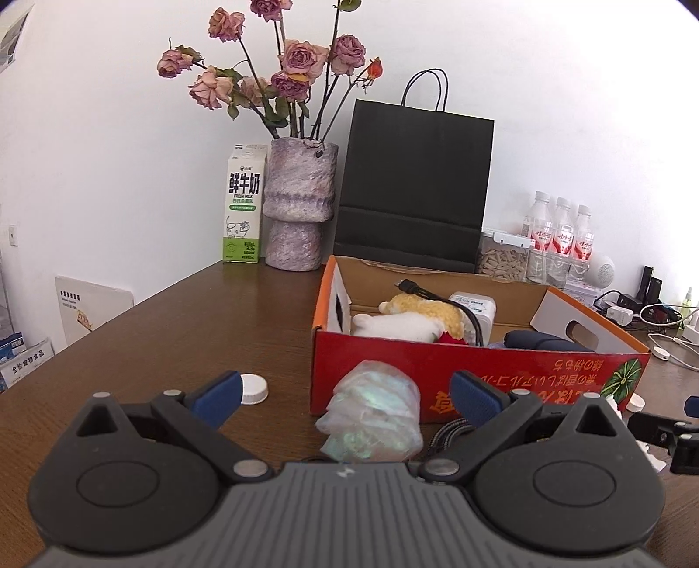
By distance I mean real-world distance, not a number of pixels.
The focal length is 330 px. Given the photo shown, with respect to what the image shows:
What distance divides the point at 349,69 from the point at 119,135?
665mm

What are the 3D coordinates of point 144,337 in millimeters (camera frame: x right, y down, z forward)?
(-213, 48, 293)

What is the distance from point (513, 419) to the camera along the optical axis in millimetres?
75

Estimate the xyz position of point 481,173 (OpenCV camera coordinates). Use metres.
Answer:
(0.232, -0.206, 0.503)

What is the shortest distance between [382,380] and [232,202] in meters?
0.51

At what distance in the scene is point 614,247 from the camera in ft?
2.00

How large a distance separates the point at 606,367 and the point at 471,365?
142 mm

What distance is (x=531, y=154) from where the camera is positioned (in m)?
0.58

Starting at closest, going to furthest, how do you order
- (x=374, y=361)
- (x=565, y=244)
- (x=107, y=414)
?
(x=107, y=414) → (x=374, y=361) → (x=565, y=244)

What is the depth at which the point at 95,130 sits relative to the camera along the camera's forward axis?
651 millimetres

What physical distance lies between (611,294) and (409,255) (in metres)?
0.57

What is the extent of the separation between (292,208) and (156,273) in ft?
1.53

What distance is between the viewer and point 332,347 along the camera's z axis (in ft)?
0.67

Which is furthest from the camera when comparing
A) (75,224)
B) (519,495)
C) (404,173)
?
(75,224)

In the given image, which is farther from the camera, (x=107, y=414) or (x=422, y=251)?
(x=422, y=251)

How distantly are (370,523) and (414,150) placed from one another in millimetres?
563

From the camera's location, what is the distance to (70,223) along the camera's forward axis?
0.74 m

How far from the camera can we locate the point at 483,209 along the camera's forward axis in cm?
52.1

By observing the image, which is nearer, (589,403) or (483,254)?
(589,403)

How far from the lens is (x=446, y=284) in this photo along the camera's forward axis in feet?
1.39

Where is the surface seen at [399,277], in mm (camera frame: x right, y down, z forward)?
(68, -20, 422)

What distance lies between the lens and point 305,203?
1.804ft

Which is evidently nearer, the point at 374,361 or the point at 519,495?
the point at 519,495
